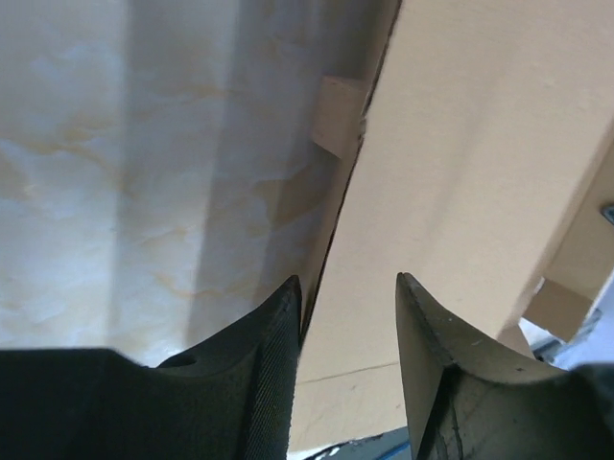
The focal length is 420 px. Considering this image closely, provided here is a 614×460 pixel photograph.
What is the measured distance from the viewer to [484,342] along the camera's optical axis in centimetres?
8.3

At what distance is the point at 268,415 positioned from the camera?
0.08 meters

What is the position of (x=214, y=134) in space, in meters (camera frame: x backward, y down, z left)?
(-0.169, -0.038, 0.036)

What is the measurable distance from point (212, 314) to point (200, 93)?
11.0 cm

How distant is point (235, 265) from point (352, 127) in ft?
0.29

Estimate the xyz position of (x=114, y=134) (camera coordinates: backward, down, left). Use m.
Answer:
(-0.150, -0.033, 0.066)

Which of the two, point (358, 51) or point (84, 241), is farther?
point (358, 51)

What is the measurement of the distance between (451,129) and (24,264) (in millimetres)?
173

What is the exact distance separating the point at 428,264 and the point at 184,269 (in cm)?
12.3

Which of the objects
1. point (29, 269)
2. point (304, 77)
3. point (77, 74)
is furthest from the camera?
point (304, 77)

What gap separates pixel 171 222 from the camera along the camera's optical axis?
0.18m

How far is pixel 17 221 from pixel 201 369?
113 millimetres

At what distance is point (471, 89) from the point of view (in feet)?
0.56

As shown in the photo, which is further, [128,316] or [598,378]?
[128,316]

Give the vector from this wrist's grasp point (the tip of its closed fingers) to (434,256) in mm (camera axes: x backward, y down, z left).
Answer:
(-69, -5, -52)

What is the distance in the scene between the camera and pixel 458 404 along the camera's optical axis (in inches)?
2.37

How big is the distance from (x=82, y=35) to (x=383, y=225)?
0.13 meters

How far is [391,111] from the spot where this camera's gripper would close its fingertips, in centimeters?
6.8

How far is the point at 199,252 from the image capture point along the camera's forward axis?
19.2cm

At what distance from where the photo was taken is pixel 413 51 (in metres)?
0.15

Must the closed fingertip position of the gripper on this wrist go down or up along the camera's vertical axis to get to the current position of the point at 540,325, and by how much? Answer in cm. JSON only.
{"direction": "down", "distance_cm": 8.5}

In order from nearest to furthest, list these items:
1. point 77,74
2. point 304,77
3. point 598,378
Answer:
point 598,378 < point 77,74 < point 304,77

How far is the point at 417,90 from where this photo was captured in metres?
0.16

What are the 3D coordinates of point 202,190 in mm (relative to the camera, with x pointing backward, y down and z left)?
(-178, -17, 43)

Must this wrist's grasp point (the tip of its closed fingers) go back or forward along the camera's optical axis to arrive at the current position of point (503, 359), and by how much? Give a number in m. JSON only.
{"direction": "back", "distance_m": 0.077}

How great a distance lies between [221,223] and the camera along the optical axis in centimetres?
19.1

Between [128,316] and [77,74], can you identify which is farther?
[128,316]
